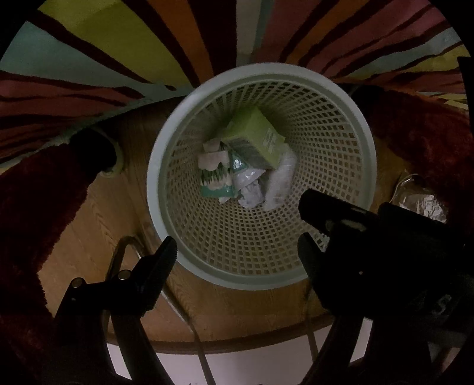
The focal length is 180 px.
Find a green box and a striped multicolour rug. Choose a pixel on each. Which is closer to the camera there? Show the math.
Green box: pixel (249, 134), depth ≈ 23.0 cm
Striped multicolour rug: pixel (135, 66), depth ≈ 9.1 cm
Compare the depths: 9.1 < 23.0
Closer to the camera: striped multicolour rug
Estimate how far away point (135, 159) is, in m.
0.35
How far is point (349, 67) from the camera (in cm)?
14.6
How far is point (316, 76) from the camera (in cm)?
12.5
